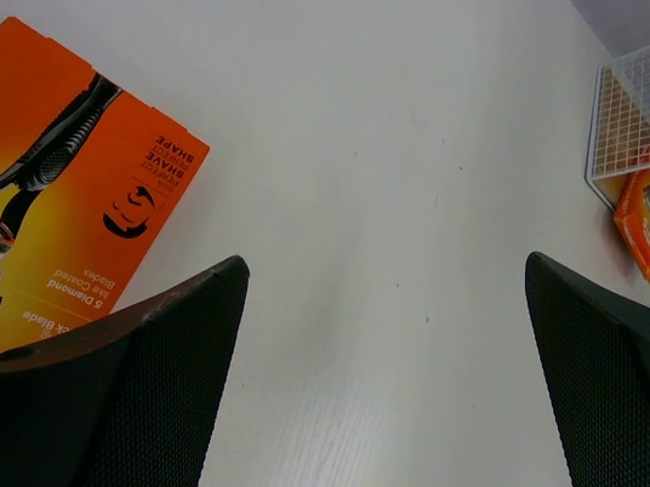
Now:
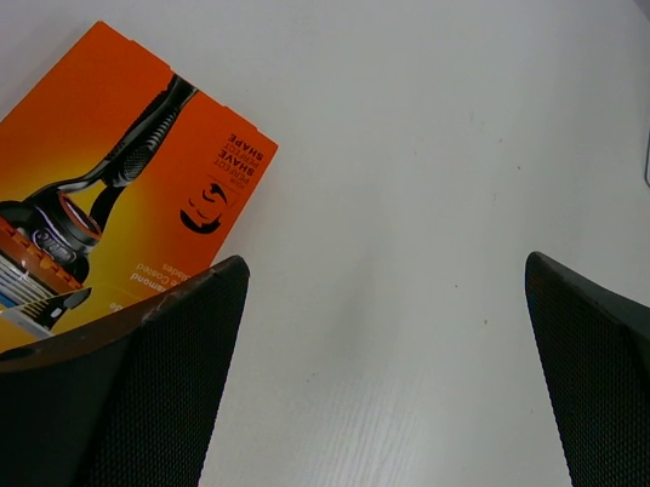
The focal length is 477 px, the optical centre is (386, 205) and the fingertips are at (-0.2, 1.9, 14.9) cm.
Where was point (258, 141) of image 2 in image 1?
[189, 142]
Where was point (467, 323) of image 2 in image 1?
[410, 321]
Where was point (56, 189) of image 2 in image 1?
out of view
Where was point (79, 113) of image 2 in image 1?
out of view
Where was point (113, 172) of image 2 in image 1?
[27, 175]
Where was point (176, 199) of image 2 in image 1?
[98, 202]
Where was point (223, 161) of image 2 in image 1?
[150, 164]
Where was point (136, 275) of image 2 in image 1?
[53, 282]
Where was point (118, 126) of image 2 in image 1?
[33, 127]
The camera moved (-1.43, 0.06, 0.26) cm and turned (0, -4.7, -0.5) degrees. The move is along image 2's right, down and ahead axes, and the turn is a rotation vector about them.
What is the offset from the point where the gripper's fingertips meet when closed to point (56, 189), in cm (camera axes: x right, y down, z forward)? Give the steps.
Same point in image 1: out of view, so can't triangulate
Depth ≈ 19.3 cm
Right of the camera ≈ -13.6 cm
Down from the camera ≈ -0.7 cm
From the fingertips = (right, down, depth) - fingertips = (-13.6, -0.7, 19.3) - (-0.2, 1.9, 14.9) = (-13.4, -2.6, 4.4) cm
Between the fingers? no
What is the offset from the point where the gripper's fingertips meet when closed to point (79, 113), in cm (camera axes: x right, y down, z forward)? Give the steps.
Same point in image 1: out of view, so can't triangulate
Depth ≈ 20.2 cm
Right of the camera ≈ -13.2 cm
Down from the camera ≈ -4.0 cm
From the fingertips = (right, down, depth) - fingertips = (-13.2, -4.0, 20.2) - (-0.2, 1.9, 14.9) = (-13.0, -5.9, 5.3) cm
Between the fingers? no
